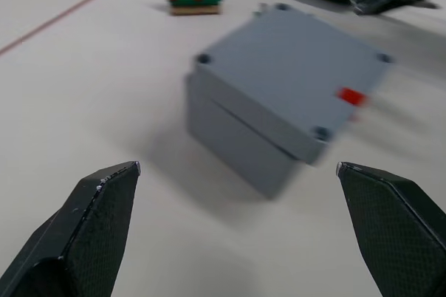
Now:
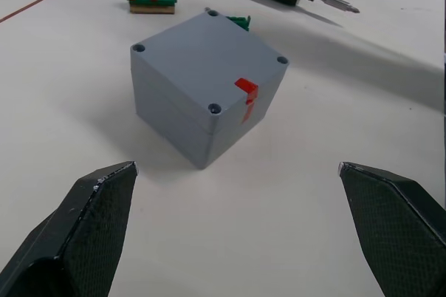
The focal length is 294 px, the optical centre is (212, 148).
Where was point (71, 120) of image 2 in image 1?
[116, 144]
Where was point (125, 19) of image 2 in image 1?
[167, 23]
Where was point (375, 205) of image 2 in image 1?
on the gripper
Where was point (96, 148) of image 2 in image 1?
[146, 177]
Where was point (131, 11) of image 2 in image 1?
[172, 13]
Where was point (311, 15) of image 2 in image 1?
hidden
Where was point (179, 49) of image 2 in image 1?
[247, 55]
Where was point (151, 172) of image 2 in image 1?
[213, 206]
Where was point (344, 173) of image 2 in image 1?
on the gripper
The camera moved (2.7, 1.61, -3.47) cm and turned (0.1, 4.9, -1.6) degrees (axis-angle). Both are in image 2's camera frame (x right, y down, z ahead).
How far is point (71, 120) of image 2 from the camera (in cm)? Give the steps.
In image 1: (116, 144)
Lens distortion: small
Corrected for the turn = (116, 144) rotated by (-0.1, -4.9, 1.6) degrees = (87, 141)
Parallax in y = 141 - 120 = 21 px
Pixels from centre = 141 - 148 = -7 px
Depth = (focal length · move down - pixels from centre · move ahead) / parallax = (294 · 1.61 - (-7) · (-3.47)) / 21 = (473.34 - 24.29) / 21 = 449.05 / 21 = 21.4 cm
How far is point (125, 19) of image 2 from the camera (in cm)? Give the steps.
In image 1: (167, 23)
Lens distortion: small
Corrected for the turn = (167, 23) rotated by (-0.1, -4.9, 1.6) degrees = (144, 20)
Parallax in x = 144 - 125 = 19 px
Pixels from centre = 144 - 212 = -68 px
Depth = (focal length · move right - pixels from centre · move ahead) / parallax = (294 · 2.7 - (-68) · (-3.47)) / 19 = (793.8 - 235.96) / 19 = 557.84 / 19 = 29.4 cm
